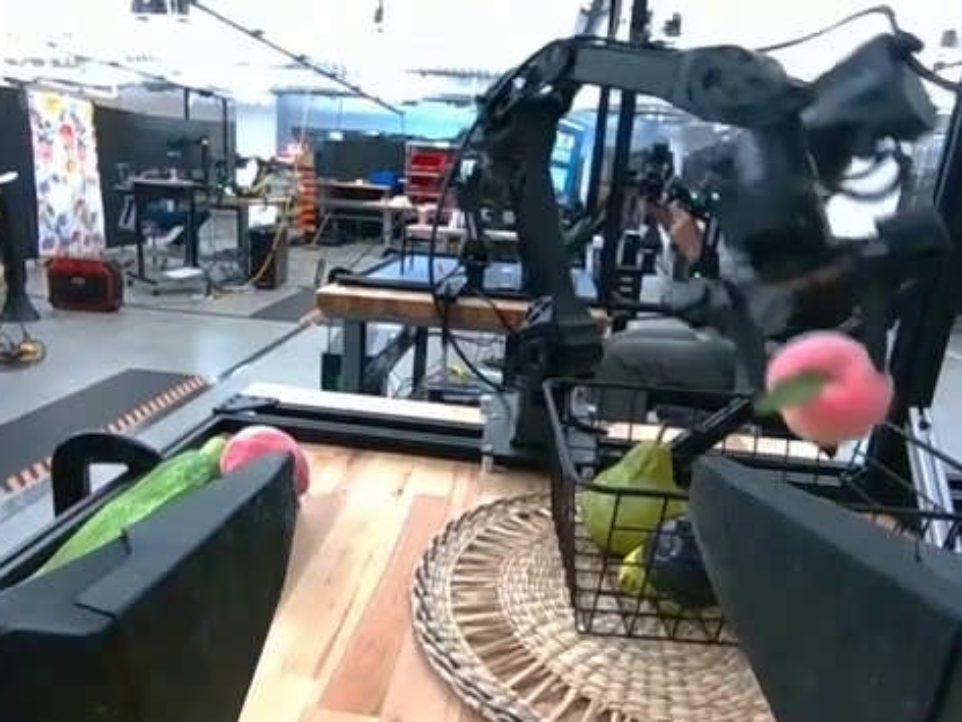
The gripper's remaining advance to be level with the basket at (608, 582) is 320 mm.
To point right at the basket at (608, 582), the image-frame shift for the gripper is down.
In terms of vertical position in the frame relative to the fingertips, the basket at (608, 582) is further down.
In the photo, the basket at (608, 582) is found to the right of the gripper.
